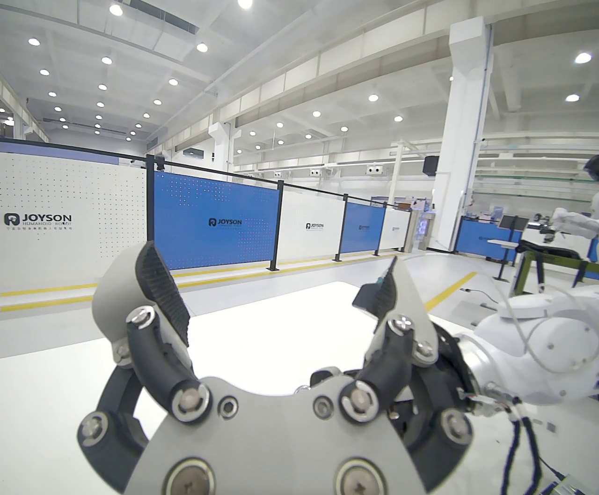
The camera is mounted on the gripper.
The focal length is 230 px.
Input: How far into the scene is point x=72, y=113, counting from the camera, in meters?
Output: 7.245 m.
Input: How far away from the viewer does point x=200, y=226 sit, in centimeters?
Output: 228.0 cm.
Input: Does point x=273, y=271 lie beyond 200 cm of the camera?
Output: Yes.
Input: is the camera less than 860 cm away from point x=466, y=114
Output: Yes.
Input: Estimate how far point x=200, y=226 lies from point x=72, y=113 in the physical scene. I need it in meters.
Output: 9.446 m.
